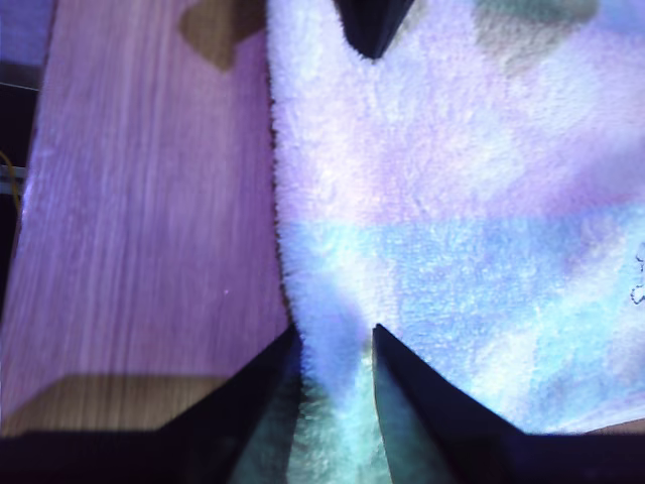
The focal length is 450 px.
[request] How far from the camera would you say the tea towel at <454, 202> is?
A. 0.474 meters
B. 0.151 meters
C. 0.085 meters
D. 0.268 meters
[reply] B
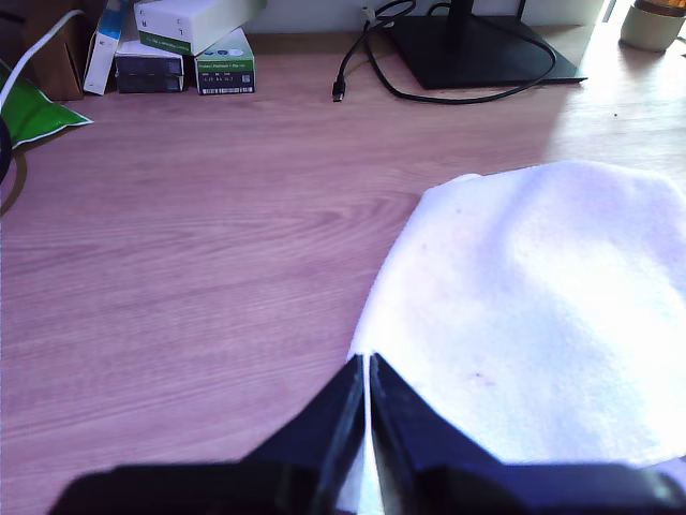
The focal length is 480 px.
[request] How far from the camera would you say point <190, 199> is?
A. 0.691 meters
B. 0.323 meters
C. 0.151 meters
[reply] B
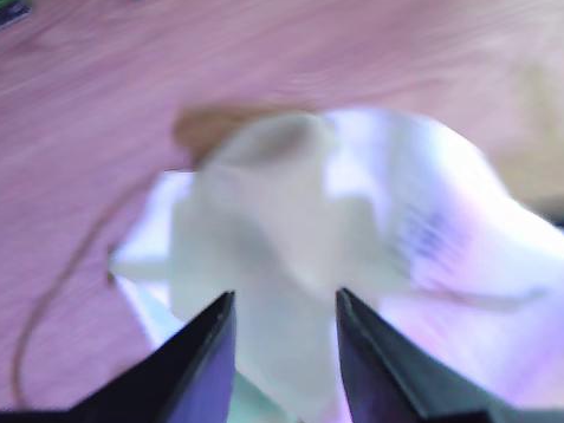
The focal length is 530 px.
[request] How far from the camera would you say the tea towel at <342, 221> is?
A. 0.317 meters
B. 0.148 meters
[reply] A
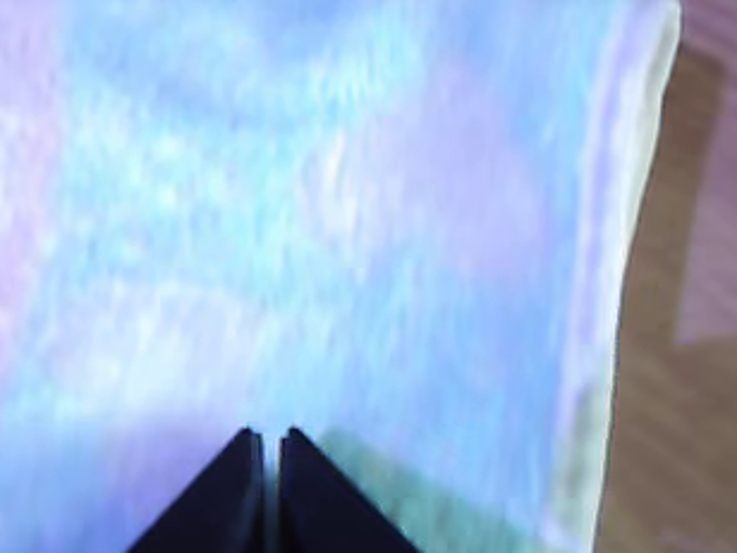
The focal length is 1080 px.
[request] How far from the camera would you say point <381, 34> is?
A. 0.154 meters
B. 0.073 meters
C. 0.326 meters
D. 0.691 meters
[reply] A
